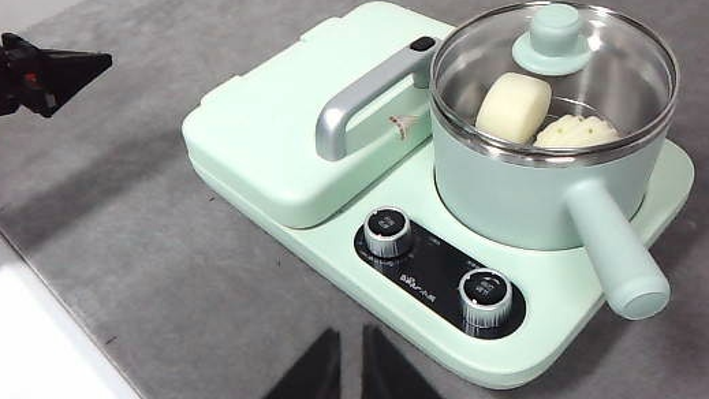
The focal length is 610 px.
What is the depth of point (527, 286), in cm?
40.5
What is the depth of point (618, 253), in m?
0.332
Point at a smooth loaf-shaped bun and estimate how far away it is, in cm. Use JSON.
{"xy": [511, 114], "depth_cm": 42.1}
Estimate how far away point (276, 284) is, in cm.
49.8
